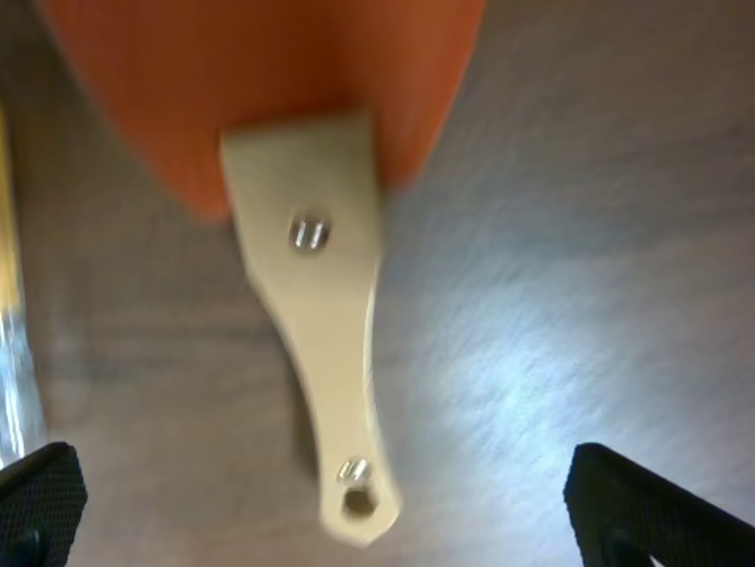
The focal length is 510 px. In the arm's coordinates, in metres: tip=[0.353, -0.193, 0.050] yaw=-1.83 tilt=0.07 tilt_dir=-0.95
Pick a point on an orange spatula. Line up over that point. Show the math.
Orange spatula: pixel (214, 76)
Where the gripper would land: (312, 354)
Offset right in the image ≈ -0.021 m
Offset up in the image ≈ 0.068 m
Image right, in the arm's axes = (cos(yaw), sin(yaw)) = (cos(-1.83), sin(-1.83)) = (-0.256, -0.967)
Image up, in the arm's axes = (-sin(yaw), cos(yaw)) = (0.967, -0.256)
Move = offset right × image right + offset up × image up = -0.021 × (-0.256, -0.967) + 0.068 × (0.967, -0.256) = (0.071, 0.003) m
New position = tip + move = (0.353, -0.193) + (0.071, 0.003) = (0.424, -0.190) m
Distance to move = √(0.071² + 0.003²) = 0.071 m
Lined up before moving (within 0.02 m)? 0.071 ≥ 0.02, so no
